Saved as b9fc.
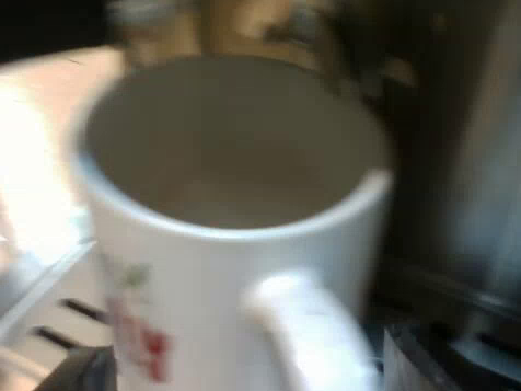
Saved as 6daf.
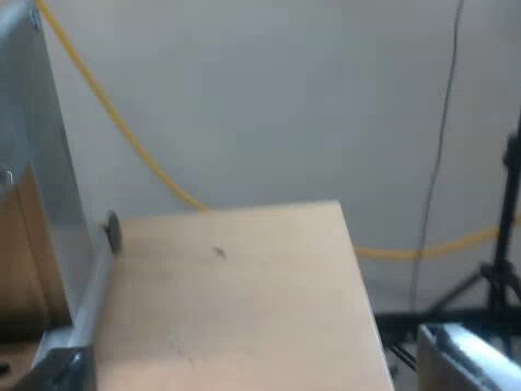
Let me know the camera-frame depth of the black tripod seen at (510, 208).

Close to 1.185 m.

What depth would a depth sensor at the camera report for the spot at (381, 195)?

Approximately 1.316 m.

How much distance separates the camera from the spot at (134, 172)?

Looks like 1.287 m.

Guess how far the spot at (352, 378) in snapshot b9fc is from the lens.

I'd estimate 0.131 m.

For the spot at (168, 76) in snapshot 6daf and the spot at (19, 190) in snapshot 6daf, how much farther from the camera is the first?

Looks like 0.654 m.

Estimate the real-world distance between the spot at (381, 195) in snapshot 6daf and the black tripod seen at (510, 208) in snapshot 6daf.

Somewhere around 0.240 m.

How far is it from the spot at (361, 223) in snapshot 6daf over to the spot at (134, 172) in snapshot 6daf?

They're about 0.462 m apart.

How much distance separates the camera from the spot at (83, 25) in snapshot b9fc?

About 0.132 m from the camera.

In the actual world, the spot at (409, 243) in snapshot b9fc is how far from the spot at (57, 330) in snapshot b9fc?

Roughly 0.131 m in a straight line.

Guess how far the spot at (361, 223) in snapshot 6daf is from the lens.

Approximately 1.349 m.

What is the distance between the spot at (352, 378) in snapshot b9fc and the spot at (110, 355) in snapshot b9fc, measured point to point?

Best guess: 0.048 m.

